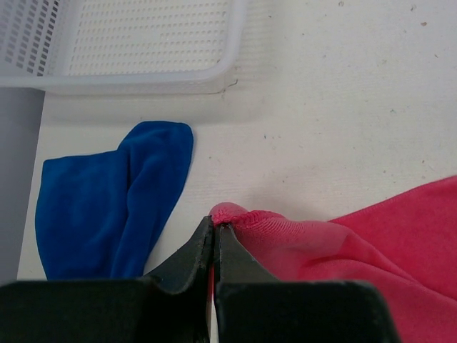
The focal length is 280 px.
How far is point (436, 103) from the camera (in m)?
0.331
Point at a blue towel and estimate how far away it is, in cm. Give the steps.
Location: (105, 205)
Opposite edges: (38, 200), (177, 200)
Span in pixels = 177 - 38 = 139 px
Actual span: about 16.8 cm
Depth = focal length * actual span / span in pixels = 280 * 16.8 / 139 = 33.8 cm
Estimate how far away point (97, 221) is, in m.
0.337
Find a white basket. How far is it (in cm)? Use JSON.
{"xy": [64, 46], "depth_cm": 45.2}
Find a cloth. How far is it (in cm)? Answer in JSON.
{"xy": [395, 244], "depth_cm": 30.6}
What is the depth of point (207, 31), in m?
0.410
